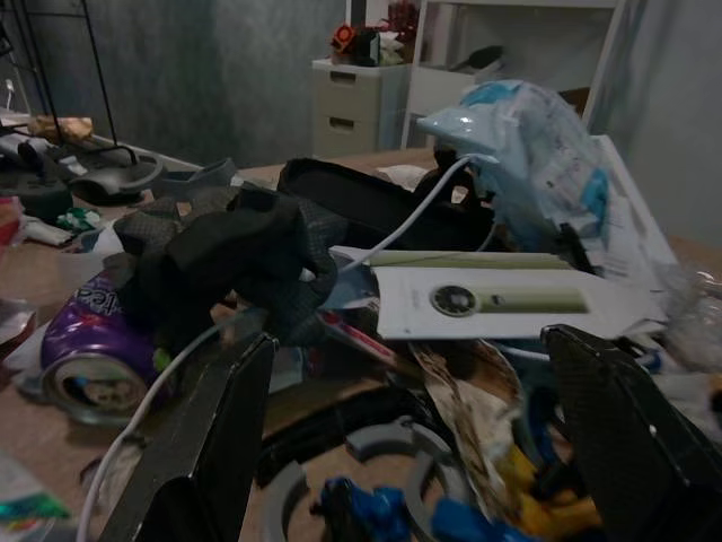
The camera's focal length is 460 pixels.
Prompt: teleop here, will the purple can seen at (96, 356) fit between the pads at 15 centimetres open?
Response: Yes

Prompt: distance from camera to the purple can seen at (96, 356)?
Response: Roughly 21.9 centimetres

